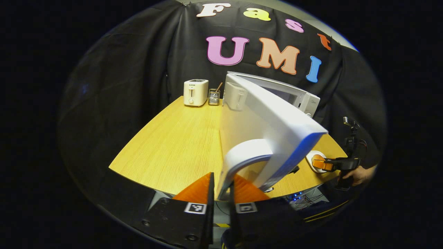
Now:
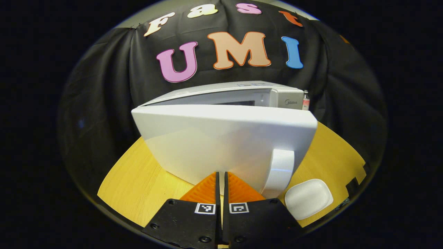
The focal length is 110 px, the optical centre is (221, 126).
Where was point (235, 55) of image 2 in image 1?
[274, 59]
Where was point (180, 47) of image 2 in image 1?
[233, 39]
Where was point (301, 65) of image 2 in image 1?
[316, 80]
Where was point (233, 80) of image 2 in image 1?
[266, 77]
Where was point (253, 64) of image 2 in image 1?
[284, 70]
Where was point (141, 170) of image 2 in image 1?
[192, 129]
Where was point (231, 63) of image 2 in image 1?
[269, 64]
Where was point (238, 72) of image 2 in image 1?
[271, 72]
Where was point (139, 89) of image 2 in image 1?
[178, 61]
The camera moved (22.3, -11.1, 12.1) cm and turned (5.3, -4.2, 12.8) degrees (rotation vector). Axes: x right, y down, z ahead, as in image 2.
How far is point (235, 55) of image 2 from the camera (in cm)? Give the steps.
In image 1: (274, 59)
Lens distortion: too large to triangulate
Depth ≈ 50.3 cm
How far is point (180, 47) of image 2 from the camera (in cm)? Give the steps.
In image 1: (233, 39)
Lens distortion: too large to triangulate
Depth ≈ 48.4 cm
